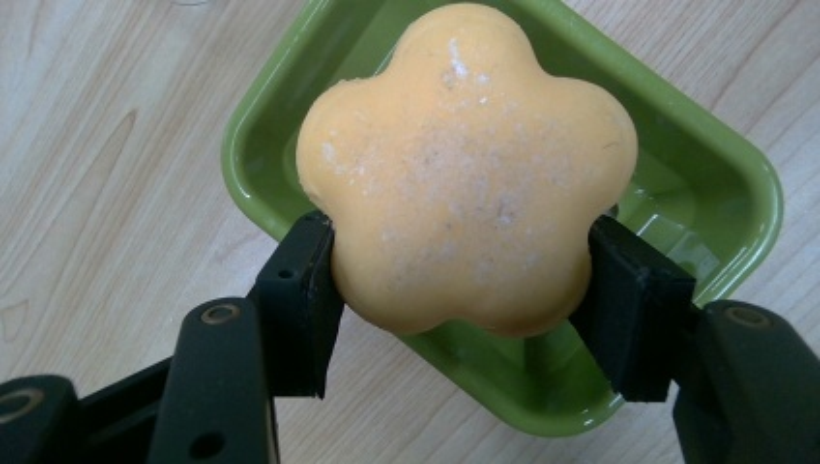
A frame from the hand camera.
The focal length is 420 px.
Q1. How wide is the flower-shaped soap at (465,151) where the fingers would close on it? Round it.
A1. Just about 6 centimeters.

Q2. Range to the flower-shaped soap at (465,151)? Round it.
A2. The depth is 7 centimeters.

